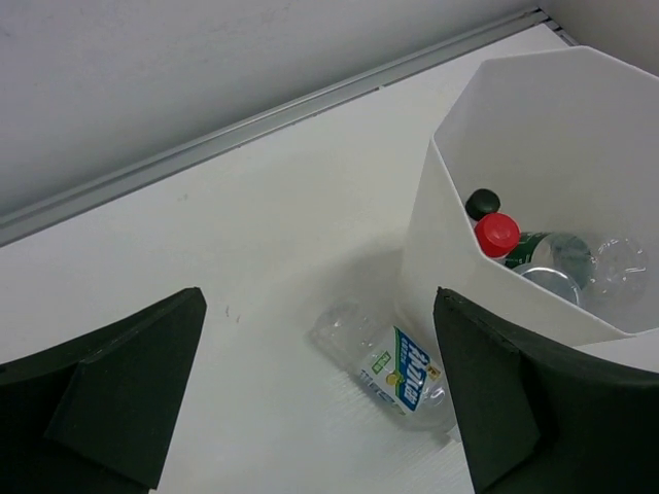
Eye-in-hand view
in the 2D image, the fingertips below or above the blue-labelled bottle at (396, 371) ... above
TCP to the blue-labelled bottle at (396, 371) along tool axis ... 3.4 inches
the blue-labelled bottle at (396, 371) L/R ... right
